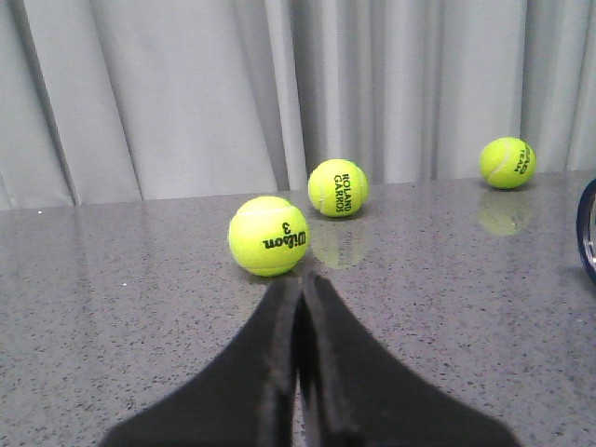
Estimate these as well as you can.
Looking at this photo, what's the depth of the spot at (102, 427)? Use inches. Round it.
Around 9 in.
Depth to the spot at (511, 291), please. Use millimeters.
Around 340 mm.
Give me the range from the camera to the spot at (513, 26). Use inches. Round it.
Around 23 in.
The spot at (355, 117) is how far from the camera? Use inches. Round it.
Around 26 in.
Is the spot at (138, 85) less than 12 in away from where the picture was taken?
No.
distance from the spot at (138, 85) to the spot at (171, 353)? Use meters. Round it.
Around 0.43 m.
